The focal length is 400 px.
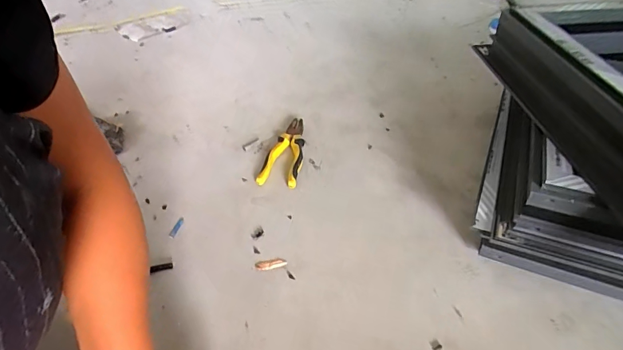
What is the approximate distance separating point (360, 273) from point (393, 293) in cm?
5.0

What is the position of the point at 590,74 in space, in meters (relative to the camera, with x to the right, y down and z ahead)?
(0.327, -0.118, 0.468)

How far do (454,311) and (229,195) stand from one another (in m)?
0.39

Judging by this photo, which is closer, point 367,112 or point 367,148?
point 367,148

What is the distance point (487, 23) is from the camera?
111.0 cm

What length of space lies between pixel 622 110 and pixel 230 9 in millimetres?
1129

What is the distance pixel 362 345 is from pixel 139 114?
0.69m

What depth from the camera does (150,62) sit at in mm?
1075

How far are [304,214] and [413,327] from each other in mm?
239

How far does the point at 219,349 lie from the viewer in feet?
1.57

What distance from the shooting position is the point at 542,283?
525mm

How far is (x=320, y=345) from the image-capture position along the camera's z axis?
0.48m

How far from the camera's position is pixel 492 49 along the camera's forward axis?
2.186ft

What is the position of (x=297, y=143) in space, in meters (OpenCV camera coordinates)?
(-0.027, -0.060, 0.759)

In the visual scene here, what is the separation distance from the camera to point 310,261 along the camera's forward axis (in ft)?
1.85

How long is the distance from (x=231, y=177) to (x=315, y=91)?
27.9 centimetres

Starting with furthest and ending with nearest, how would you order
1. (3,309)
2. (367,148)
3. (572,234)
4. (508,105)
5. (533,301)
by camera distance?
1. (367,148)
2. (508,105)
3. (533,301)
4. (572,234)
5. (3,309)

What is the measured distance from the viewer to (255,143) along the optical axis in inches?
29.95

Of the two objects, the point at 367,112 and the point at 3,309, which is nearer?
the point at 3,309

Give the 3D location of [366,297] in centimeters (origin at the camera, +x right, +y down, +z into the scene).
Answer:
(7.2, 15.8, 51.6)

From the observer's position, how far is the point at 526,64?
0.58 metres

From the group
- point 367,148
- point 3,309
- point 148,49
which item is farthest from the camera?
point 148,49

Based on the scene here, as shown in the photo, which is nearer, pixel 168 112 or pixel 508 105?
pixel 508 105
